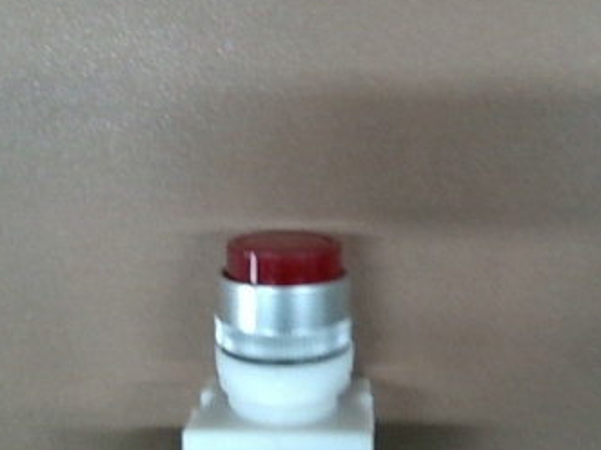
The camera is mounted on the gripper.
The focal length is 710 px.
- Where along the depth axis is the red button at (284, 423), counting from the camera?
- Looks like 139 mm.
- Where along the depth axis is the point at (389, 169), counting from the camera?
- Looks like 152 mm.
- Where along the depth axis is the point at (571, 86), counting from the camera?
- Looks like 146 mm.
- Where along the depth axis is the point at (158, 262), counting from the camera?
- Looks like 160 mm.
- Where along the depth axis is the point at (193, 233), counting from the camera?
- Looks like 158 mm.
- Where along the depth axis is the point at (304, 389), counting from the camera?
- Looks like 137 mm.
